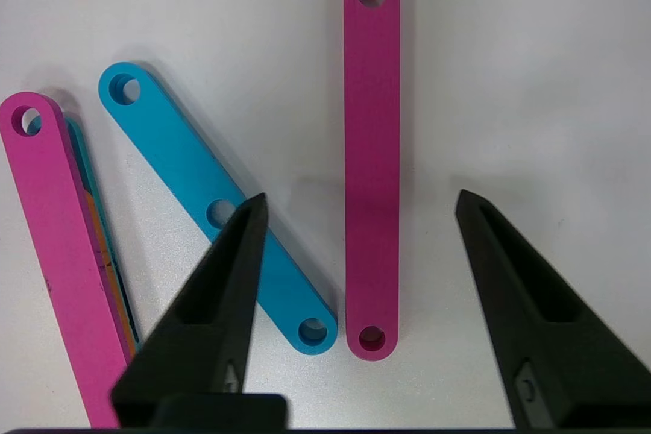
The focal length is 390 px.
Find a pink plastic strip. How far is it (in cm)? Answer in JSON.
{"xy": [370, 232], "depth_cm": 13.0}
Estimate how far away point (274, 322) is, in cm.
13.5
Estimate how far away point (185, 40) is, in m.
0.131
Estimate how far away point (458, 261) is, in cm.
13.7
